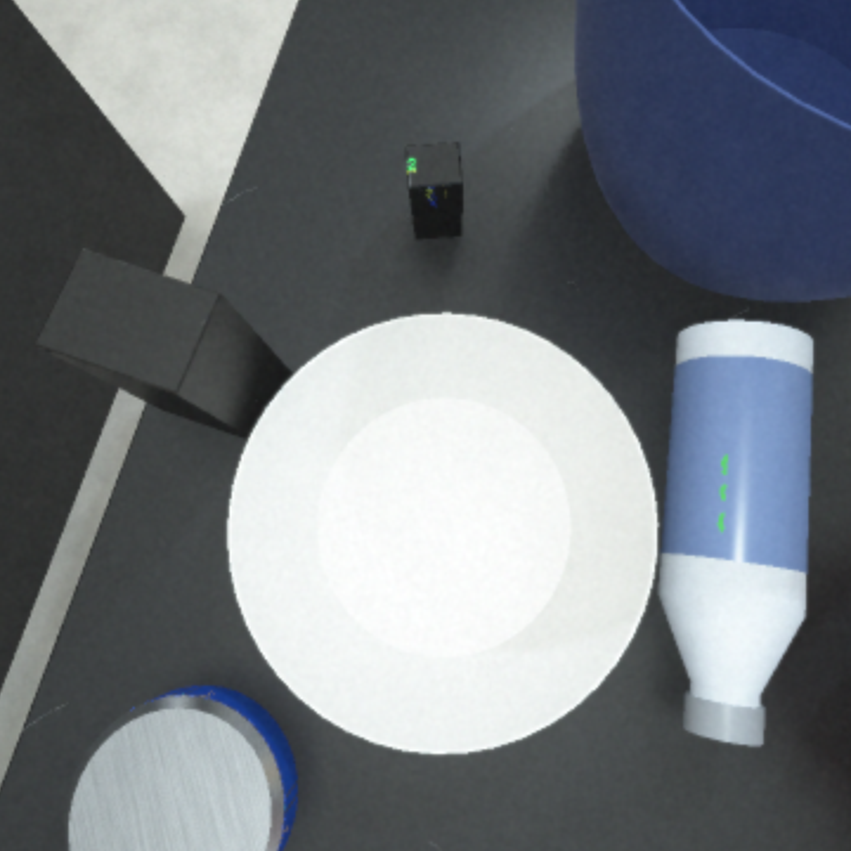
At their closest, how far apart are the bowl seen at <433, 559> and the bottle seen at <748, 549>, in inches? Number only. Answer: 0.4
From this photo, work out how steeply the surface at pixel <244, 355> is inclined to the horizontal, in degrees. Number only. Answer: 90
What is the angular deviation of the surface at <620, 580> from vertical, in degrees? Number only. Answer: 37
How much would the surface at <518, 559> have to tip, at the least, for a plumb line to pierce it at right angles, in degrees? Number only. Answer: 0
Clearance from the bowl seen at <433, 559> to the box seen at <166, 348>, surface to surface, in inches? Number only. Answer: 0.2
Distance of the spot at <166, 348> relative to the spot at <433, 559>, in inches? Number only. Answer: 6.0
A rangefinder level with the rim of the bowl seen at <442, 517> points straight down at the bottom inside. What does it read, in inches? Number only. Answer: 1.4
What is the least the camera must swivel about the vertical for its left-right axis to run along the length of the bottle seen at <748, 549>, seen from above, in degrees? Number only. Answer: 81
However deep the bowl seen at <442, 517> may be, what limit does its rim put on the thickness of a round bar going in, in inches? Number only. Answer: 6.7
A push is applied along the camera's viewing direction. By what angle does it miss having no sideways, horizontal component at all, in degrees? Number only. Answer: 10
